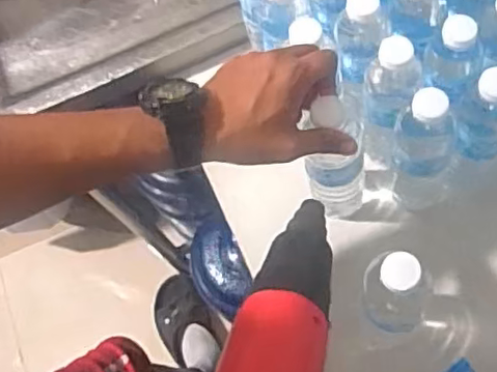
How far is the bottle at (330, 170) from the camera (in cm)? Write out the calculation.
Endpoints: (331, 94), (338, 218)
Real size: about 12.7 cm
Apparent size = sqrt((338 - 331)^2 + (218 - 94)^2) = 124 px
Focal length: about 640 px
Depth = focal length * real size / apparent size = 640 * 12.7 / 124 = 65.5 cm
